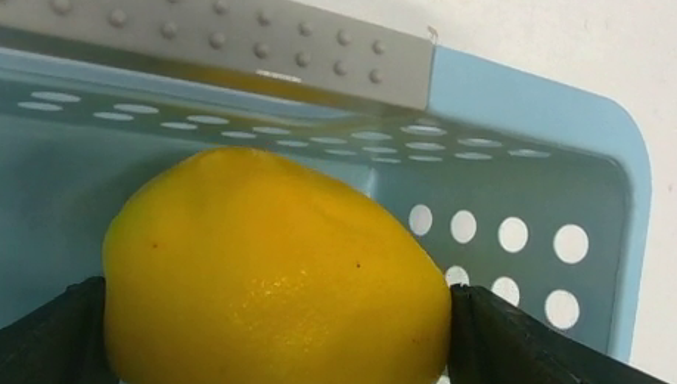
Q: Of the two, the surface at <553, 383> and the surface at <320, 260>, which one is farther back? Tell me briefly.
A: The surface at <320, 260> is further.
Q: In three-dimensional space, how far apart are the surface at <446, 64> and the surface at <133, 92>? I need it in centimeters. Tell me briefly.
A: Straight line: 5.3 centimeters.
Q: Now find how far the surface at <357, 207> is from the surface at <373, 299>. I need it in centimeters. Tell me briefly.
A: I'd say 1.9 centimeters.
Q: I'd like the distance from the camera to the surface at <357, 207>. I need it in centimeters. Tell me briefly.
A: It's about 12.5 centimeters away.
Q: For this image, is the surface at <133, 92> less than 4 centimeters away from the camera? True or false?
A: False.
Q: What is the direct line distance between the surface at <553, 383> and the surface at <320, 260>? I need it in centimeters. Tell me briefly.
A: ~4.4 centimeters
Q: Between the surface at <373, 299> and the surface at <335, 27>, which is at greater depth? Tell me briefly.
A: The surface at <373, 299> is farther.
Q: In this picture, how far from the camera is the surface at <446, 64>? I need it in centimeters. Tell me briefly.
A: Looks like 10.6 centimeters.
